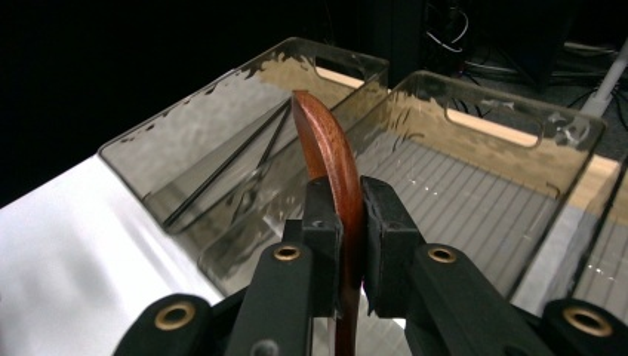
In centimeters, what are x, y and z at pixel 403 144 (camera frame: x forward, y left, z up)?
(35.0, -9.9, 3.8)

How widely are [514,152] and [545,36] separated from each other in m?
1.173

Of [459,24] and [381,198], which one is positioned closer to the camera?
[381,198]

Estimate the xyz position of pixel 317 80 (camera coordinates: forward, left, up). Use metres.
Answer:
(0.429, -0.007, 0.131)

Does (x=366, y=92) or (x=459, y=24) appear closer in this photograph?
(x=366, y=92)

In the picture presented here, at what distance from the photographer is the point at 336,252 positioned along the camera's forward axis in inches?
2.94

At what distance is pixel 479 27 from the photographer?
156.5 centimetres

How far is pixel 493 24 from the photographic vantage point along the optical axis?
1490 mm

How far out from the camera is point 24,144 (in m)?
0.488

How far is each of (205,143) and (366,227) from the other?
33.8 centimetres

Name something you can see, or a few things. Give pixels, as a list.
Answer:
- brown wooden spoon (326,137)

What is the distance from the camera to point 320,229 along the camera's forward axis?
7.4 cm

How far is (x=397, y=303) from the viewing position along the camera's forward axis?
0.076 metres

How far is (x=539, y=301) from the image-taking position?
219mm

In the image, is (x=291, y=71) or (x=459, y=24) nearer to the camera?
(x=291, y=71)

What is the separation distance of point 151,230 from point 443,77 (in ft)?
1.062

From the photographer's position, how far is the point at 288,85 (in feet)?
1.453

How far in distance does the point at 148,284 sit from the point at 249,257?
0.116 metres
